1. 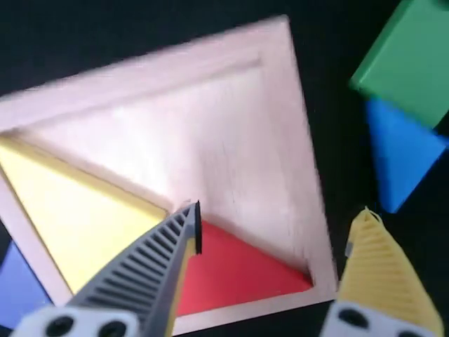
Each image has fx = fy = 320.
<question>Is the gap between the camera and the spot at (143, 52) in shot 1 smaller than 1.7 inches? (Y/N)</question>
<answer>N</answer>
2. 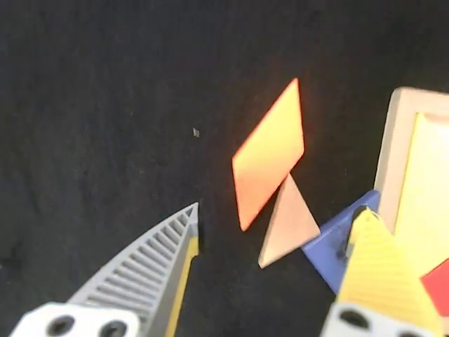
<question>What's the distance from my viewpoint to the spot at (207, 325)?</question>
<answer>About 6.5 inches</answer>
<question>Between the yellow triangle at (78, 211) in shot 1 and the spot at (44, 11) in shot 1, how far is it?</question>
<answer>About 2.7 inches</answer>
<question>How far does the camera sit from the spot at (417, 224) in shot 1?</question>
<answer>About 5.5 inches</answer>
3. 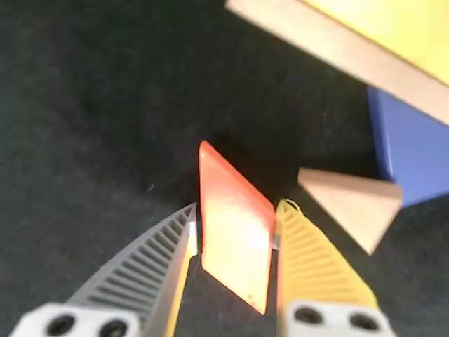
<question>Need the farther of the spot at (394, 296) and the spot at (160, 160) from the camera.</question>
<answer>The spot at (394, 296)</answer>
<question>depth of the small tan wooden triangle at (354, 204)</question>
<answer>About 4.5 inches</answer>
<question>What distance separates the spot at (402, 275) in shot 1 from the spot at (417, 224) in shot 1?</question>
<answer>About 2.5 inches</answer>
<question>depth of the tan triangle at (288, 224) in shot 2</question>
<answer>About 6.1 inches</answer>
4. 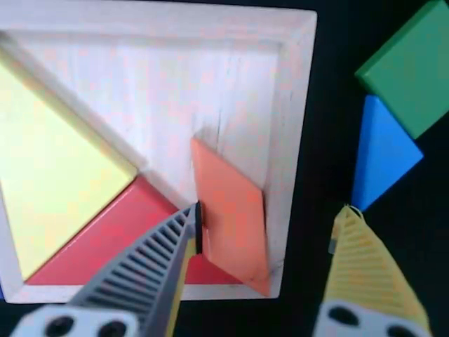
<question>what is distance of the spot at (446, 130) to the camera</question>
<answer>About 5.2 inches</answer>
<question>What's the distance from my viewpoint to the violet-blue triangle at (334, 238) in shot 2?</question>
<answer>About 6.0 inches</answer>
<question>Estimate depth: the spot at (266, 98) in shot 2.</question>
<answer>About 6.1 inches</answer>
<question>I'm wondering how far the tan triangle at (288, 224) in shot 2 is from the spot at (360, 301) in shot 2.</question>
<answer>About 2.9 inches</answer>
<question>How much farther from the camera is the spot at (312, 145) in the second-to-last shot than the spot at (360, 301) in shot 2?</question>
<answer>1.2 inches</answer>
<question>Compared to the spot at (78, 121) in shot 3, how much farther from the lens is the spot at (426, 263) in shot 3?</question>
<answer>About 1.3 inches</answer>
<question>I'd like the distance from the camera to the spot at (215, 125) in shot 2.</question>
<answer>About 6.1 inches</answer>
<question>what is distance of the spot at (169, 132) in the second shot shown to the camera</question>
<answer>About 6.1 inches</answer>
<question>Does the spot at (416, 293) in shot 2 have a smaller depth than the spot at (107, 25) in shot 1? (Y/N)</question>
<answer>Y</answer>
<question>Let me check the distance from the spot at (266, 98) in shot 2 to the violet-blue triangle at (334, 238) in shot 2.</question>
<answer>About 2.9 inches</answer>
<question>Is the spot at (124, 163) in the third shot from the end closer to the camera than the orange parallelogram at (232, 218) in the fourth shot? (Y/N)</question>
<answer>N</answer>
